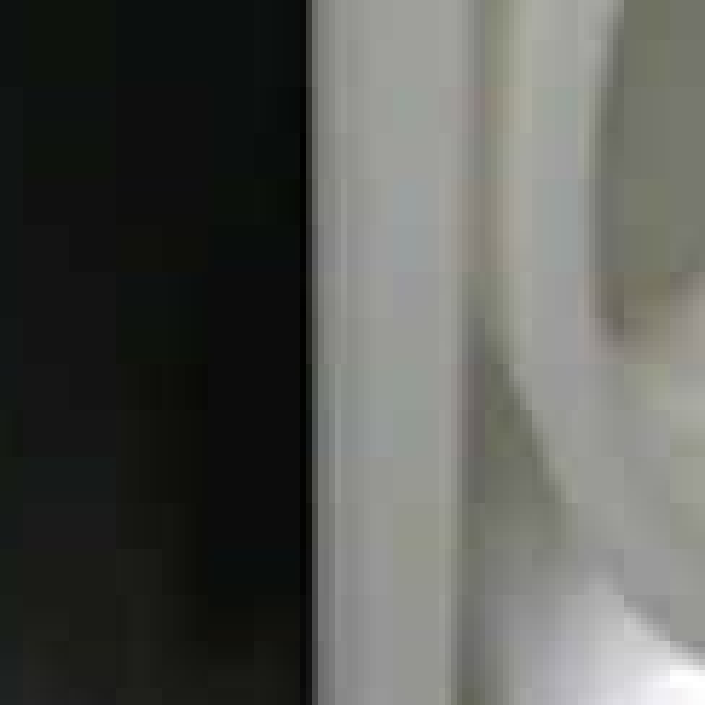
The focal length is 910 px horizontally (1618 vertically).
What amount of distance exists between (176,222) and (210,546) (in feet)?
0.063

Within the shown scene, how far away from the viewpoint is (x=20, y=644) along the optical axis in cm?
9.0

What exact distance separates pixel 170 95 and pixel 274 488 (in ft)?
0.082

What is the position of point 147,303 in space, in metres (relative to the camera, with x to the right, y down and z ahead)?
(-0.020, -0.003, 0.088)

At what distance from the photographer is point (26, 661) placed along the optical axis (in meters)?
0.091

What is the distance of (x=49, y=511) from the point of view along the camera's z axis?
3.50 inches

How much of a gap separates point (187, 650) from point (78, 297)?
0.078ft

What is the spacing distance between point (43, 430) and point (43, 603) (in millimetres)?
10

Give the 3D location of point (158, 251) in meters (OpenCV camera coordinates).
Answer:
(-0.019, -0.005, 0.087)

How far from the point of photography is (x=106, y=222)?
0.086 meters

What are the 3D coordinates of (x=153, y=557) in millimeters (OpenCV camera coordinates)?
(-20, 12, 92)

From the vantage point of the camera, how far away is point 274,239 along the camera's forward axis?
92 millimetres

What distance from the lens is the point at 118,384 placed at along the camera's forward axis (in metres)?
0.088

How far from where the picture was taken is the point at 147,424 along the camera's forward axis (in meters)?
0.089

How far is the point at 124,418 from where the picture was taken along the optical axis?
0.292 feet

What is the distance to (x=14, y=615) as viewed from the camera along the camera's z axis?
9.0 cm
